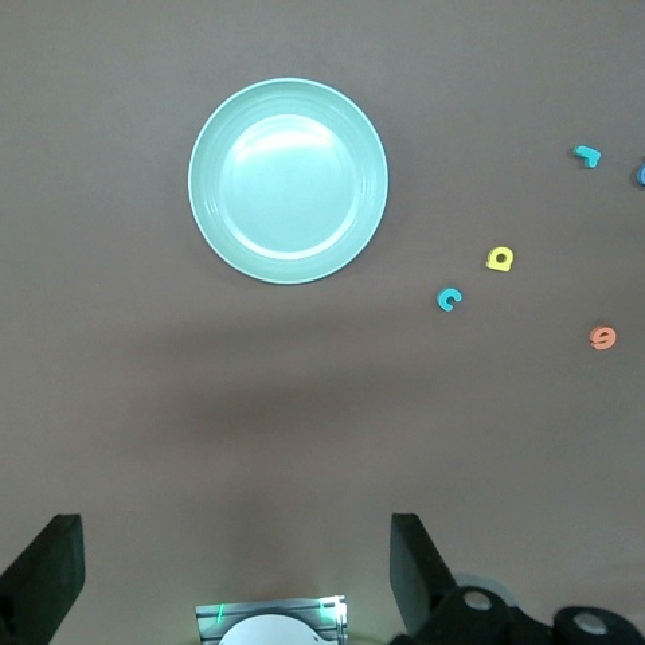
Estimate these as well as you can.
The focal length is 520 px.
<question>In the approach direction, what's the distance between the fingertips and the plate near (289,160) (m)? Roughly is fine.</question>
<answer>0.38 m.</answer>
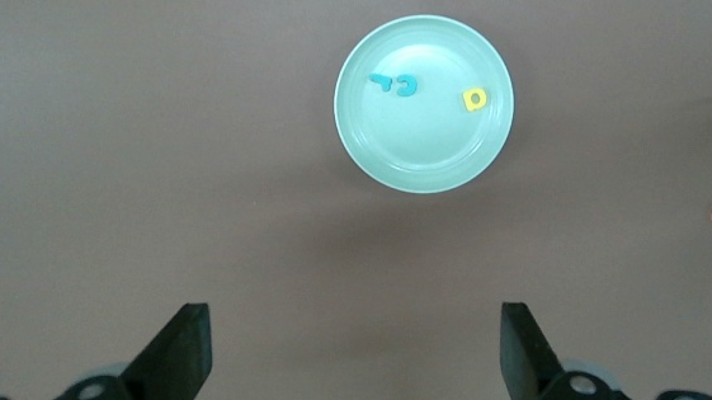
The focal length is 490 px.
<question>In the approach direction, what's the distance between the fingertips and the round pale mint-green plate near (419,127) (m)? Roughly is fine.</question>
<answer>0.40 m.</answer>
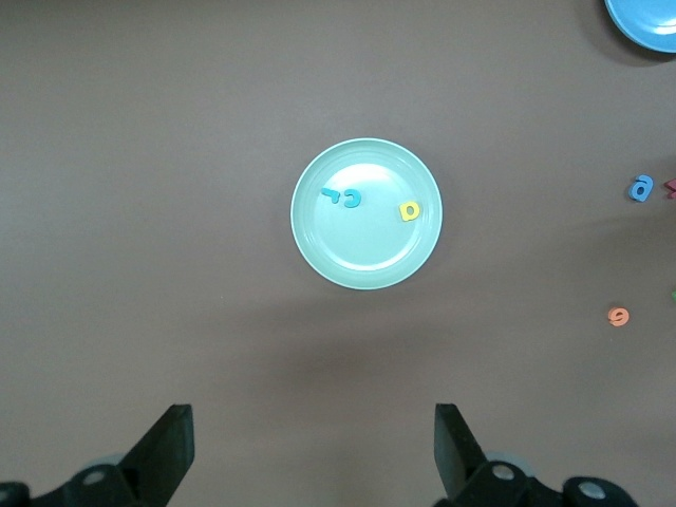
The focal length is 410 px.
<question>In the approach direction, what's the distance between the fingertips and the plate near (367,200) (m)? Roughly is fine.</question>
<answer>0.40 m.</answer>
